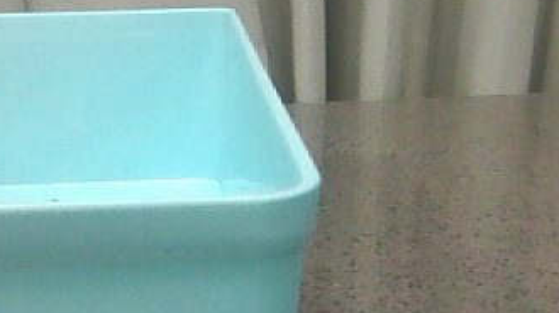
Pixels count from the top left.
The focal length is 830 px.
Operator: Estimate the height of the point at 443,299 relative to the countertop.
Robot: Its height is 0.000 metres.
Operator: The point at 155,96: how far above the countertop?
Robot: Its height is 0.057 metres.
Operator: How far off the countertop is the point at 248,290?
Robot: It's 0.081 metres up.
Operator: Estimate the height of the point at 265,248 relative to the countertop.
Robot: Its height is 0.091 metres.
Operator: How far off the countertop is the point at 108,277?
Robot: It's 0.086 metres up.
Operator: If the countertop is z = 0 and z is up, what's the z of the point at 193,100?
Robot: It's 0.054 metres up.
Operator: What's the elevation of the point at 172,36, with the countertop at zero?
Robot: It's 0.090 metres up.
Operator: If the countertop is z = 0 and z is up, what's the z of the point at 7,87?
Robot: It's 0.065 metres up.
